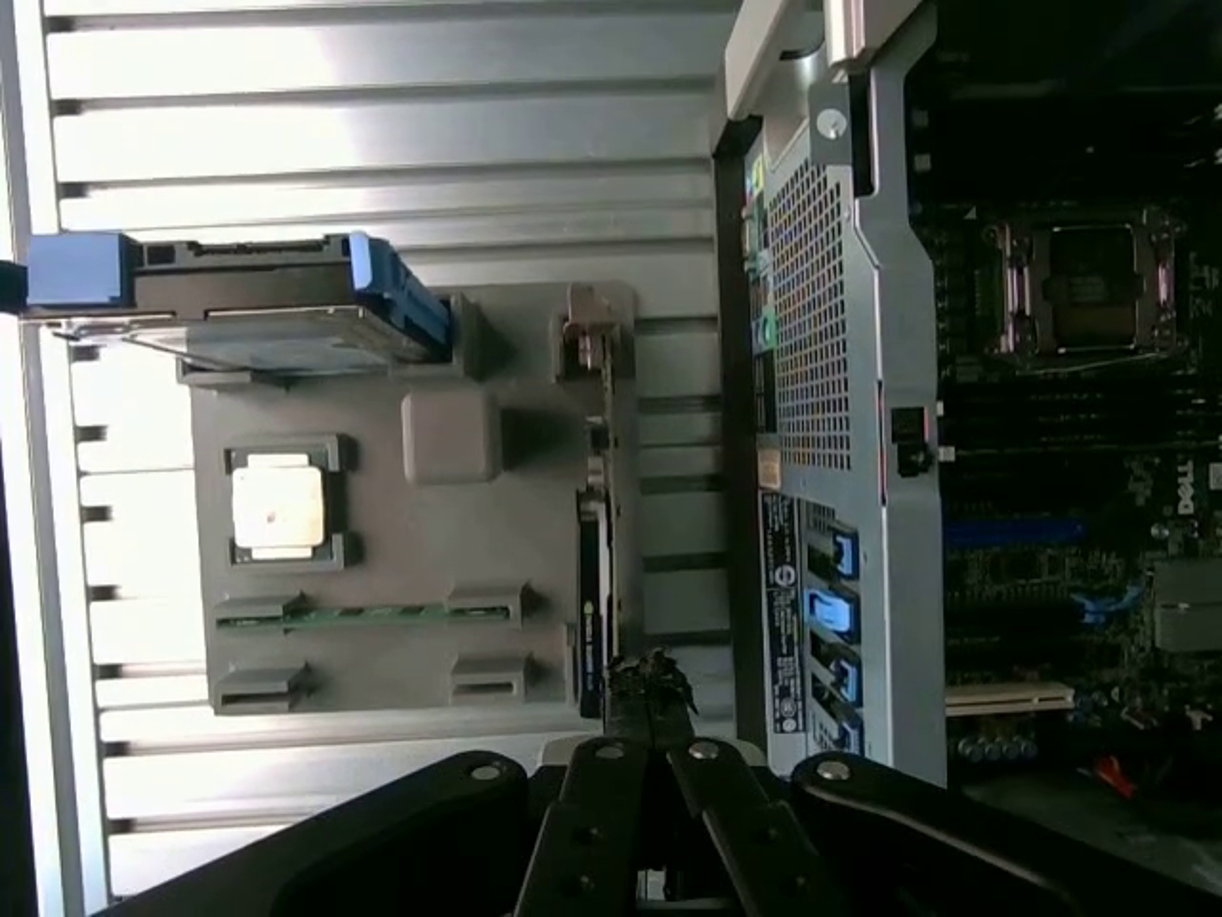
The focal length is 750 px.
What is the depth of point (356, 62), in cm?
36.9
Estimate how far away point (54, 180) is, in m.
0.37
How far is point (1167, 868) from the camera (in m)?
0.29
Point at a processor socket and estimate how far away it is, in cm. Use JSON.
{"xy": [1089, 277], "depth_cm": 36.0}
